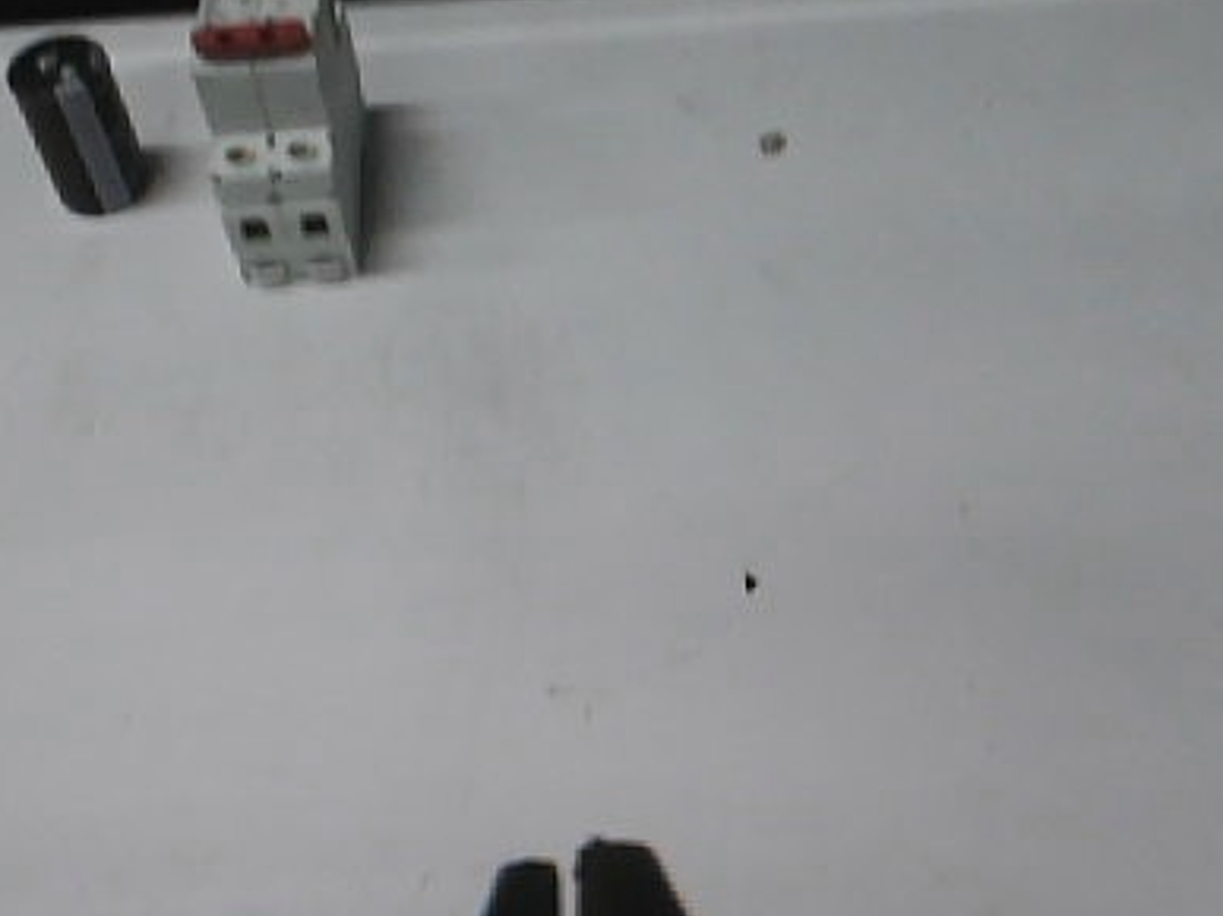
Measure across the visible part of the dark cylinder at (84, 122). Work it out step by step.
Physical size ≈ 2.8 cm
Opposite edges: (38, 144), (122, 106)
Size in the image = √((122 - 38)² + (144 - 106)²) = 92 px
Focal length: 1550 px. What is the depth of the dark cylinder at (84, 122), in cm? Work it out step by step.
Distance from the camera = focal length · physical size / size in the image = 1550 · 2.8 / 92 = 47.2 cm
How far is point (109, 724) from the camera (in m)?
0.388
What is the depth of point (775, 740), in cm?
37.0
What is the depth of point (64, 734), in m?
0.387
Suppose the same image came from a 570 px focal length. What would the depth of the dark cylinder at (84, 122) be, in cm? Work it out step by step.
Distance from the camera = focal length · physical size / size in the image = 570 · 2.8 / 92 = 17.3 cm
